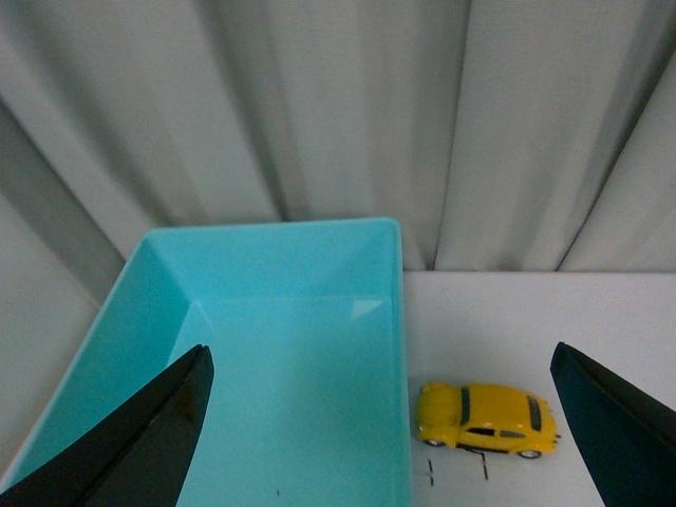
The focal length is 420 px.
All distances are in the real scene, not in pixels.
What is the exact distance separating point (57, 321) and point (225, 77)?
1.030ft

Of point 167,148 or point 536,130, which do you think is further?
point 167,148

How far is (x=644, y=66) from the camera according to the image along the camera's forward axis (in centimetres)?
27.5

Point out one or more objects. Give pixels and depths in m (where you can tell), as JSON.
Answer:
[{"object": "teal bin", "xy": [157, 317]}, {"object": "yellow beetle toy", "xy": [484, 420], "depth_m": 0.302}]

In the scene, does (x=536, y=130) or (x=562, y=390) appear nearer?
(x=562, y=390)

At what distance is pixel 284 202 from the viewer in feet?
1.31

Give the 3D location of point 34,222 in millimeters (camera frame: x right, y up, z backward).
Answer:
(-287, 35, -395)

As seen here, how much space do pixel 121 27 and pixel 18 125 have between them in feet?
0.51

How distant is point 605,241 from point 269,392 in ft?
1.12

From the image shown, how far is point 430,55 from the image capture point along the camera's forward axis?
0.28 metres

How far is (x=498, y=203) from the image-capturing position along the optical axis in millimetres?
366

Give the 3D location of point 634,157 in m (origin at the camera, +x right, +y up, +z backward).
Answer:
(0.222, 0.076, -0.312)

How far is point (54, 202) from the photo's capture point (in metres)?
0.41

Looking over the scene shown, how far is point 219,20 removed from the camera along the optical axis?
0.909 ft

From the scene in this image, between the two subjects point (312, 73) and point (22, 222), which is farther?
point (22, 222)

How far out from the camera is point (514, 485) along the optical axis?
30.9 cm

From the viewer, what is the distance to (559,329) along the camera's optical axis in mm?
391

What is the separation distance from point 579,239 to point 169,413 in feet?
1.35
